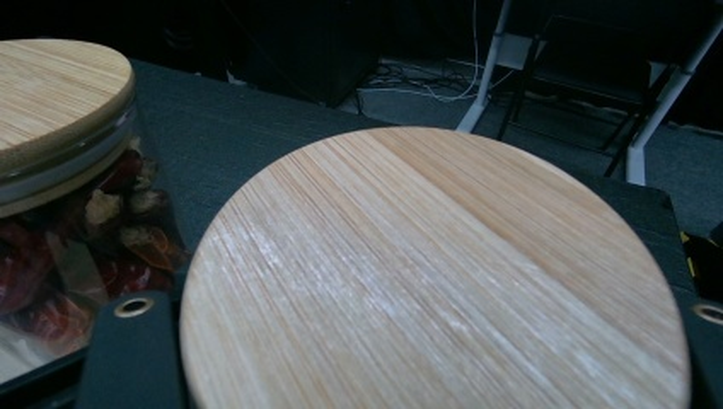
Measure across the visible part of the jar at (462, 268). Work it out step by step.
Physical span ≈ 8.6 cm
Endpoints: (191, 268), (659, 268)
Span in pixels = 659 - 191 = 468 px
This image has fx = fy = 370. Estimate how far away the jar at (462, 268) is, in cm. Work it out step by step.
Depth = focal length × physical span / span in pixels = 370 × 8.6 / 468 = 6.8 cm
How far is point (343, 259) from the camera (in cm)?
7.0
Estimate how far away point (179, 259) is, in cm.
13.0
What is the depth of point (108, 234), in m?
0.10
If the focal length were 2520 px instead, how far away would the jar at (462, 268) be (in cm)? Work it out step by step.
Depth = focal length × physical span / span in pixels = 2520 × 8.6 / 468 = 46.3 cm
